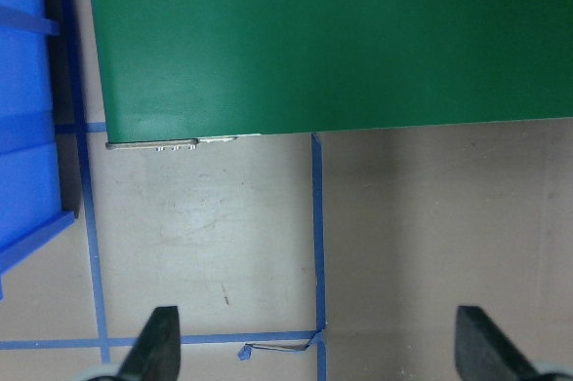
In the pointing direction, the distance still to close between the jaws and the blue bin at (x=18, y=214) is 0.226 meters.
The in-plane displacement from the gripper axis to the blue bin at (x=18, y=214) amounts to 0.246 meters to the left and 0.022 meters down.
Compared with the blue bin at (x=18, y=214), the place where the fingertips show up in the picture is lower.
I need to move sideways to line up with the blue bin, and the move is 0.246 meters to the left.
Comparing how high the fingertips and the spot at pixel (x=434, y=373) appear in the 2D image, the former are higher.
